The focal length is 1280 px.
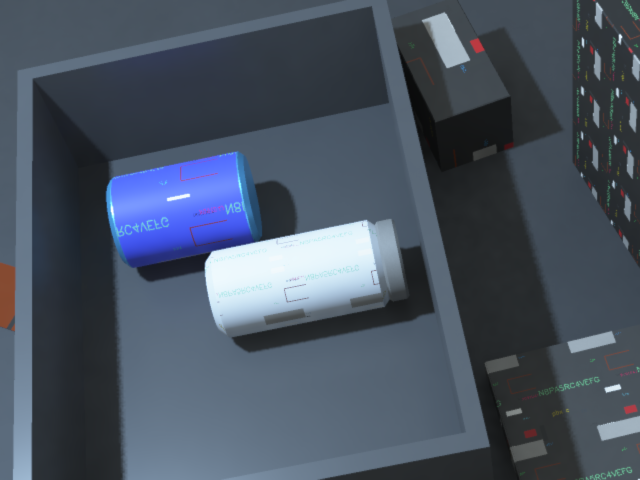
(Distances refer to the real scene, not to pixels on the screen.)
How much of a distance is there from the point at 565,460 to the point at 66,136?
1.622 ft

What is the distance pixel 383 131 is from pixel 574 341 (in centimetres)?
26.4

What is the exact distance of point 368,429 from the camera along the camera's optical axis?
0.923 m

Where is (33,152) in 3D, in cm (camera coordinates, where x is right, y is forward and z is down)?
(-21.9, 97.4, -6.7)

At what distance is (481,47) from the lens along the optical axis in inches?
40.56

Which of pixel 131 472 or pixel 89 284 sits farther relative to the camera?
pixel 89 284

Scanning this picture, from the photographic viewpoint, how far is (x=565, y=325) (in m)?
0.949

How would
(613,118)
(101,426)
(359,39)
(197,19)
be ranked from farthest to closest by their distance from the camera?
1. (197,19)
2. (359,39)
3. (101,426)
4. (613,118)

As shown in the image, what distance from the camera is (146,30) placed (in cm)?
119.8

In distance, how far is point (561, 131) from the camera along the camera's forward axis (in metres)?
1.052

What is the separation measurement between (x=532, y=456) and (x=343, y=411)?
0.472 ft

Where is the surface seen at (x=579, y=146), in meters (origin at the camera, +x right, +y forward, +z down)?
(0.203, 0.997, -0.073)

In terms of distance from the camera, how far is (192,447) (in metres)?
0.938

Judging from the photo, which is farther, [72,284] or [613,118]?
[72,284]

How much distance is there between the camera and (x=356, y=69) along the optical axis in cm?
105.6

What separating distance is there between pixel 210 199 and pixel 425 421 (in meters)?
0.235

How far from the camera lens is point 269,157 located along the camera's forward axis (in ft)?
3.552
